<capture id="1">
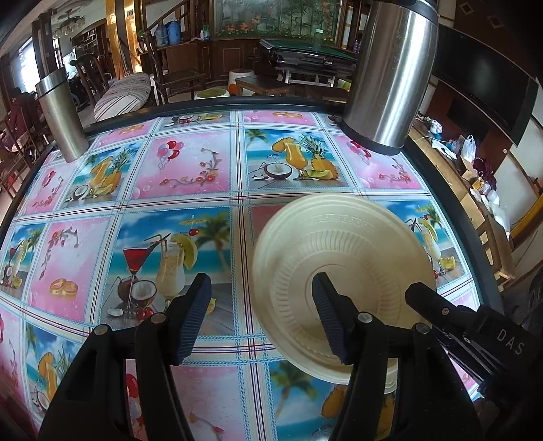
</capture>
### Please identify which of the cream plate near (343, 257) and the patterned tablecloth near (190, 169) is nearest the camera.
the cream plate

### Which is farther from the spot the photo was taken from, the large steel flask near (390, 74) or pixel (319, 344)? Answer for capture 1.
the large steel flask near (390, 74)

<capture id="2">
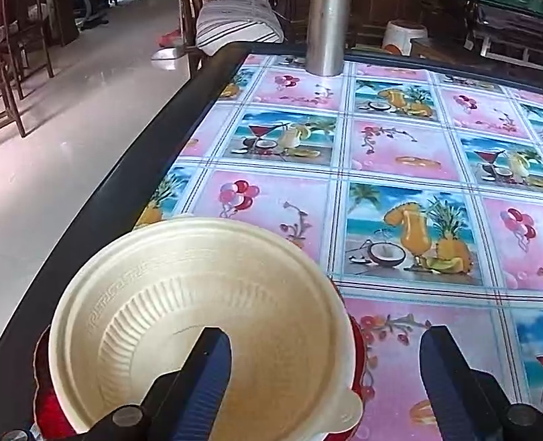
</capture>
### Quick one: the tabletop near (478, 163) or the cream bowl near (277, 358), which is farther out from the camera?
the tabletop

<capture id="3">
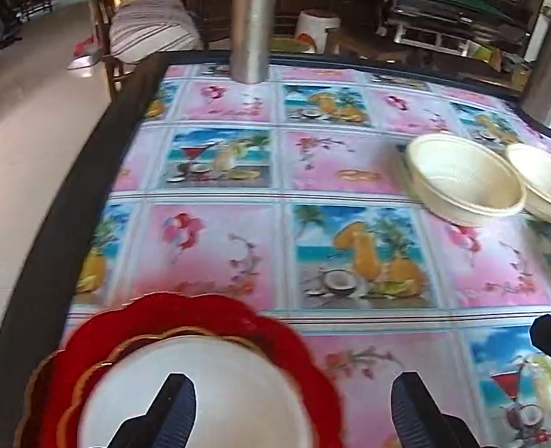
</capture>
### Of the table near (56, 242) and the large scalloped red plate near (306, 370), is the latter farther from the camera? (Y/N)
N

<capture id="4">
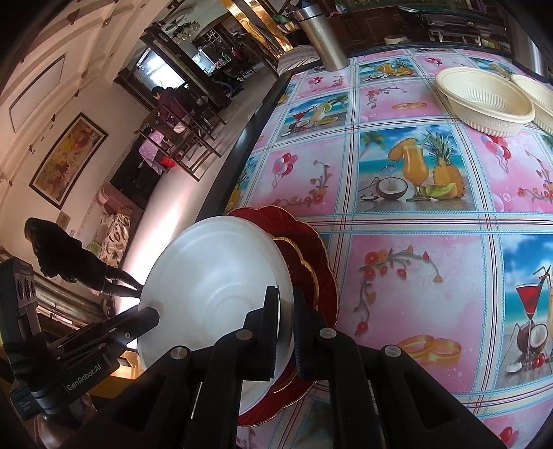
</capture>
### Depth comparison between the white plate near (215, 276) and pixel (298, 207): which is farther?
pixel (298, 207)

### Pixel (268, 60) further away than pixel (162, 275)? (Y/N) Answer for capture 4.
Y

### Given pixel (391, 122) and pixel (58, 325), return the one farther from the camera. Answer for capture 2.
pixel (391, 122)

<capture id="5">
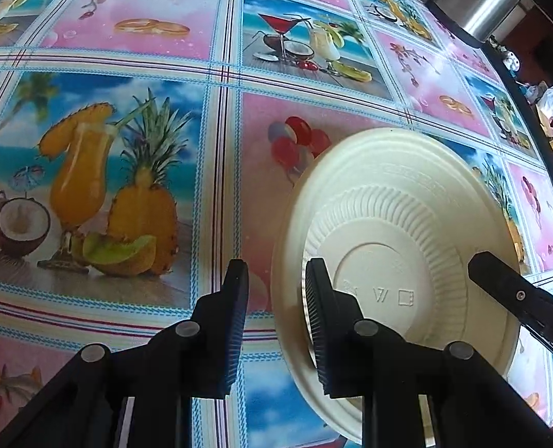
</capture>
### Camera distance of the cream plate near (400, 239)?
0.17 m

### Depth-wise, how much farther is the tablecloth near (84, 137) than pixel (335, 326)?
0.05 m

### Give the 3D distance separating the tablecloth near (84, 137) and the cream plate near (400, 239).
0.18 m

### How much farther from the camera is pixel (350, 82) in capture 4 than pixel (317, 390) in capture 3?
0.10 m

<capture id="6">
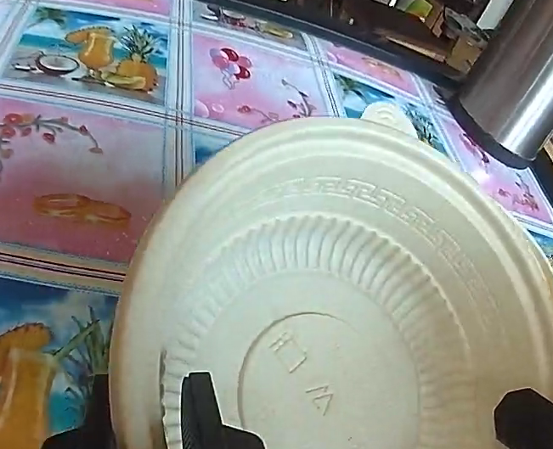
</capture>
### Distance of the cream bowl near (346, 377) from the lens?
0.16 m

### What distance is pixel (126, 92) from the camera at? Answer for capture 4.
2.98 m

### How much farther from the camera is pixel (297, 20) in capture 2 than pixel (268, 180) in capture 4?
1.71 m

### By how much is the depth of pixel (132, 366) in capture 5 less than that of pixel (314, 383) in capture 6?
0.09 m

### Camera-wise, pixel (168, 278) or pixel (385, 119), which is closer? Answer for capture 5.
pixel (168, 278)

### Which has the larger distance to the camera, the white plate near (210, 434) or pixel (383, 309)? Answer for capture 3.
pixel (383, 309)

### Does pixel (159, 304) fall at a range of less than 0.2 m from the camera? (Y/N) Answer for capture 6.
Y

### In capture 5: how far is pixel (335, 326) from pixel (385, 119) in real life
0.18 m

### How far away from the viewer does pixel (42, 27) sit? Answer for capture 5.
0.15 m

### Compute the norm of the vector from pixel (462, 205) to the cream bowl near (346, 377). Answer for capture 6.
0.07 m

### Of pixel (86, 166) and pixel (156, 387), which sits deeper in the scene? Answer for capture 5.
pixel (86, 166)

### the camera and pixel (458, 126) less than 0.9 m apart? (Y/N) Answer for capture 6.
Y

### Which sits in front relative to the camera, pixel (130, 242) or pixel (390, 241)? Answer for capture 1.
pixel (390, 241)

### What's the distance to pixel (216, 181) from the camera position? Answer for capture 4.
0.37 m

